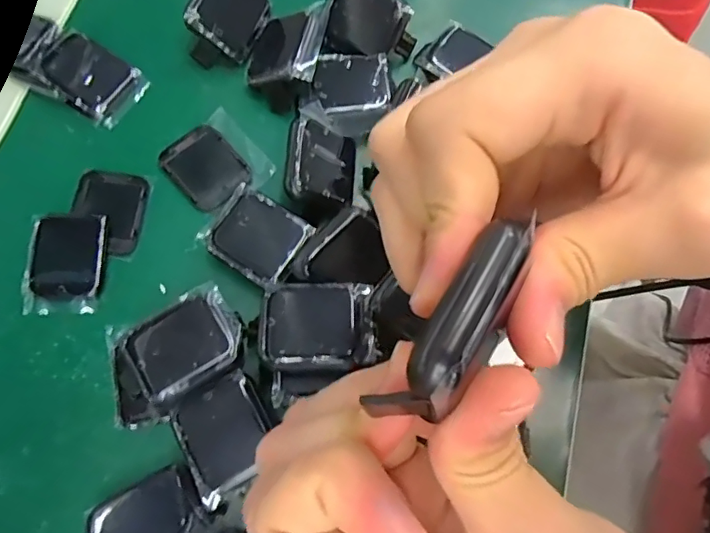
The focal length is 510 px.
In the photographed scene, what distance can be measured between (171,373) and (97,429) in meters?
0.048

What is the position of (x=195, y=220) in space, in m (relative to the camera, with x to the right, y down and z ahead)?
(-0.077, -0.022, 0.246)

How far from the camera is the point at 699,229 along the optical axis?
0.352ft

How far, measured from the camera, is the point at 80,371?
22.3 cm

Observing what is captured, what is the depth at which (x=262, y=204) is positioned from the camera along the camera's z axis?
0.233 meters

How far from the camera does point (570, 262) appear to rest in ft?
0.385

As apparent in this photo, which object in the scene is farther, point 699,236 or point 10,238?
point 10,238

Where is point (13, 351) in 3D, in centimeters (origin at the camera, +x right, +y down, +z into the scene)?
(-14.9, 3.7, 22.3)

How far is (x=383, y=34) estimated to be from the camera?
27.0 cm

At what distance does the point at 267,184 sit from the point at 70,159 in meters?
0.097

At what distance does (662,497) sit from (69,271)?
340mm

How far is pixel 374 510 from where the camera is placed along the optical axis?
0.326 feet

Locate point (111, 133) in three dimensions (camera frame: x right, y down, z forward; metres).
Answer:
(-0.122, -0.066, 0.255)

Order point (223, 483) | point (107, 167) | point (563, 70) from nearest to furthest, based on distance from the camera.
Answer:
point (563, 70) → point (223, 483) → point (107, 167)

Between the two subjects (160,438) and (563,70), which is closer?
(563,70)

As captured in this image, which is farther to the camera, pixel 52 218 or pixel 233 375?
pixel 52 218

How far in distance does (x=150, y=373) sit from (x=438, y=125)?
0.156m

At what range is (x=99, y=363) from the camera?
0.225 meters

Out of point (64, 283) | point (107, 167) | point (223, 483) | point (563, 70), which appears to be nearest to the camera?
point (563, 70)

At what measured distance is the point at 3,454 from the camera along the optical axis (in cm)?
21.0

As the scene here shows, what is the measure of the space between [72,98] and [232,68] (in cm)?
8.0

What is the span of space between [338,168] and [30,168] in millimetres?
151

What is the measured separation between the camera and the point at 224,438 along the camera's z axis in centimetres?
20.0
